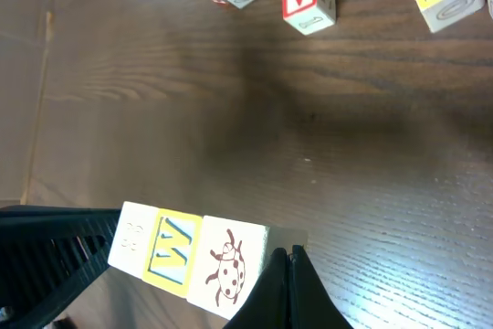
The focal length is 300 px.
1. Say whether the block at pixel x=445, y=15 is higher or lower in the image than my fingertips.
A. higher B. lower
A
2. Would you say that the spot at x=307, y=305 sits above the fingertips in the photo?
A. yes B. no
B
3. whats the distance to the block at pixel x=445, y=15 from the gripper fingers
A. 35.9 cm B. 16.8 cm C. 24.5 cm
B
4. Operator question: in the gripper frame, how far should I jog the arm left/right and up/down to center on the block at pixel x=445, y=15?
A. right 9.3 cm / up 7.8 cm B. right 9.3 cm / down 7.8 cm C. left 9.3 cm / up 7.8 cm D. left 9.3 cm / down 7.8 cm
A
